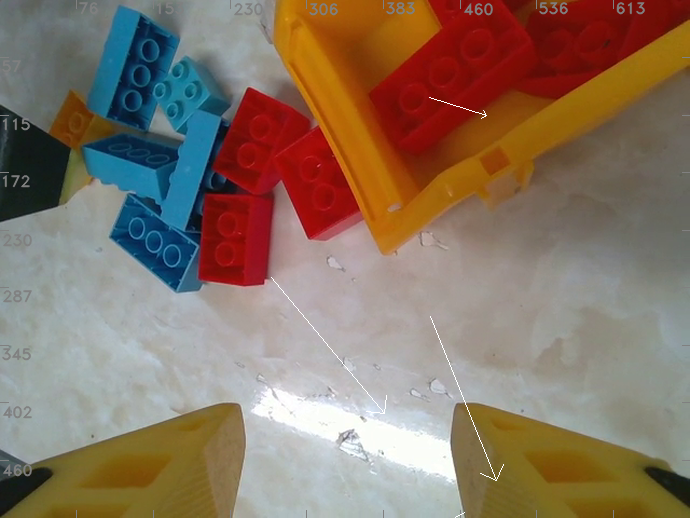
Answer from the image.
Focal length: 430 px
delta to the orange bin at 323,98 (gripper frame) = 1.0 cm left / 5.6 cm up / 13.4 cm forward
